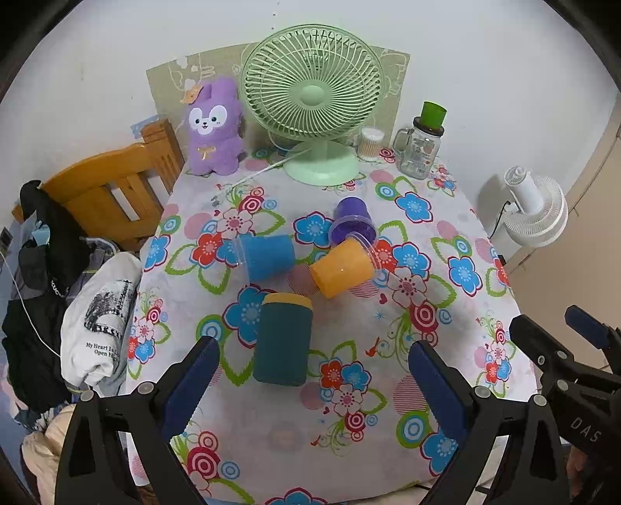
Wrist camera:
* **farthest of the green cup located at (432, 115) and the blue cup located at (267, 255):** green cup
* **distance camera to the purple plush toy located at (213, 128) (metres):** 0.405
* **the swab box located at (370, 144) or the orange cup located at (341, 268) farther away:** swab box
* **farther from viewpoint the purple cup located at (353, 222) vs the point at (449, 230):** point at (449, 230)
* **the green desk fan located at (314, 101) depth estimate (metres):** 0.281
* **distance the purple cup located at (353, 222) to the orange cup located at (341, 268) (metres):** 0.077
